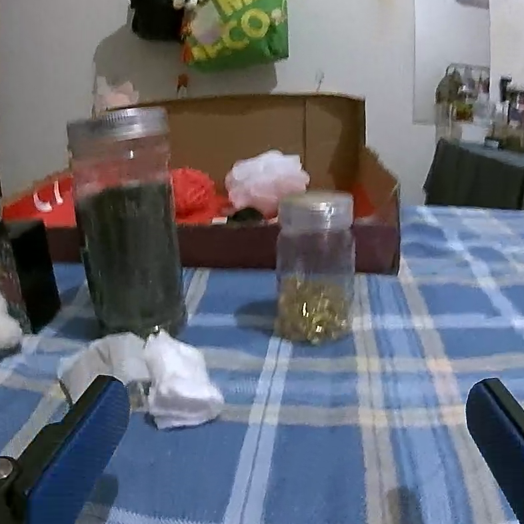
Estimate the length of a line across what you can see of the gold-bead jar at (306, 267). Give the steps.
Physical size: about 4.2 cm
Edge pixels: (276, 267), (354, 267)
Size in pixels = 354 - 276 = 78 px
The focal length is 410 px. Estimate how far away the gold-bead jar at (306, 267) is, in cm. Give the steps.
Distance from the camera = focal length * physical size / size in pixels = 410 * 4.2 / 78 = 22.1 cm
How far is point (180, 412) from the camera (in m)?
0.159
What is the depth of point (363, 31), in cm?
126.3
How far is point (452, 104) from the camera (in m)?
1.310
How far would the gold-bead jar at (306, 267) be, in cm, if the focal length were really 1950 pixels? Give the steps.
Distance from the camera = focal length * physical size / size in pixels = 1950 * 4.2 / 78 = 105.0 cm
